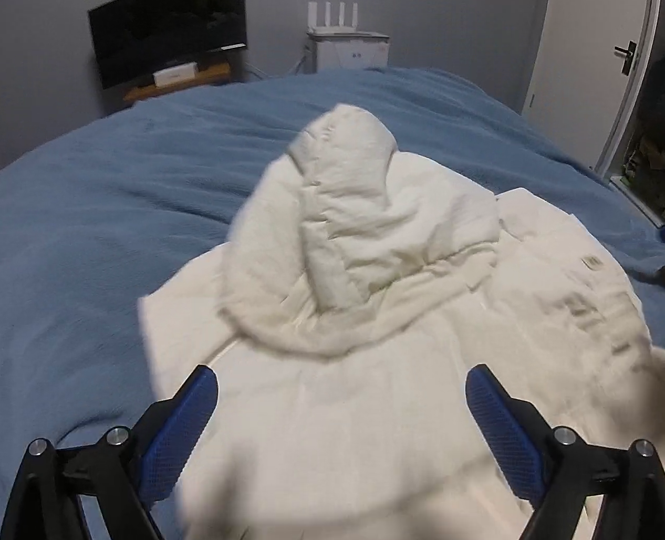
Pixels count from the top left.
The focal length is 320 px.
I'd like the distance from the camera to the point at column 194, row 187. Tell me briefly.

The depth is 16.6 inches.

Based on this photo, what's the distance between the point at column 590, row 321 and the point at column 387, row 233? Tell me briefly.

Straight line: 8.5 inches.

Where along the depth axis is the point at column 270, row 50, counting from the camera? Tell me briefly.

It's about 49.9 inches away.

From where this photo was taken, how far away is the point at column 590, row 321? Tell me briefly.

I'd say 9.1 inches.

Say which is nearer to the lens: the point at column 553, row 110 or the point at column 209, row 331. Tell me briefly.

The point at column 209, row 331, by the look of it.

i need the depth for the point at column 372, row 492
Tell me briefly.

Around 6.1 inches.

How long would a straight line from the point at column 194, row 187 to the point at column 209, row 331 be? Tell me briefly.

It comes to 10.1 inches.

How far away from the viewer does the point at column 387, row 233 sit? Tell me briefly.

Around 10.1 inches.

